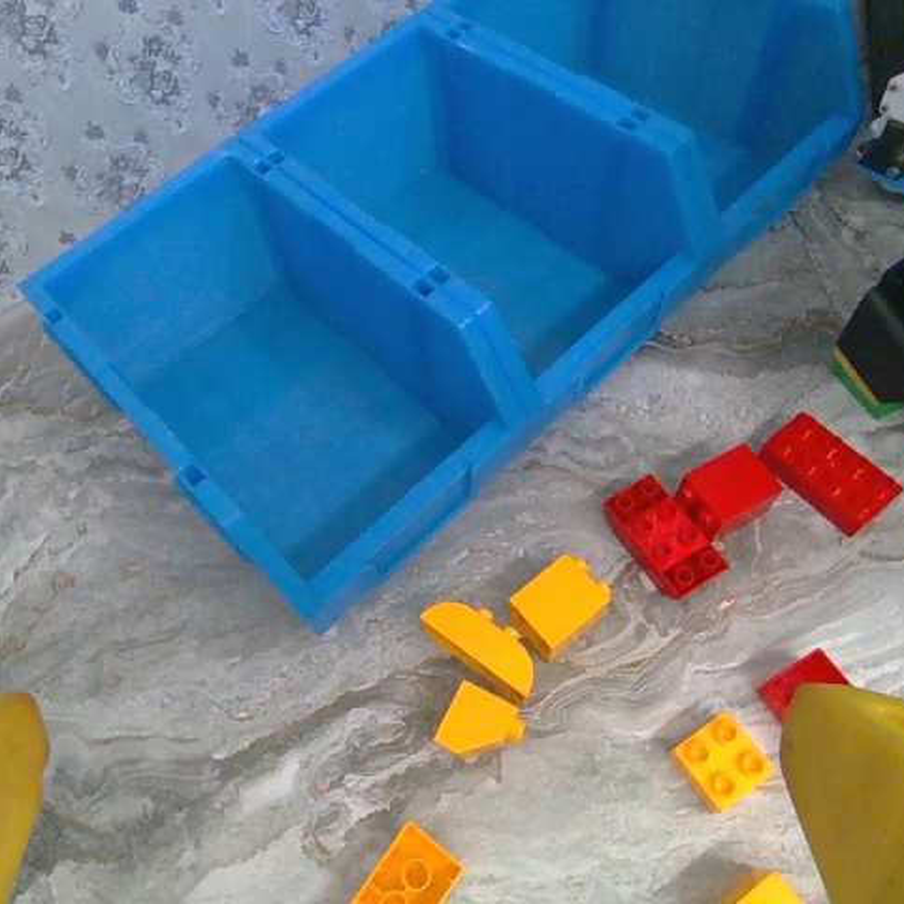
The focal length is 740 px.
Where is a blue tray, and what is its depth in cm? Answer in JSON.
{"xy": [355, 309], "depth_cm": 44.2}
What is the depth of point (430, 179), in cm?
54.7
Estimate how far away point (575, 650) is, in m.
0.381
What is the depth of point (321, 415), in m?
0.467
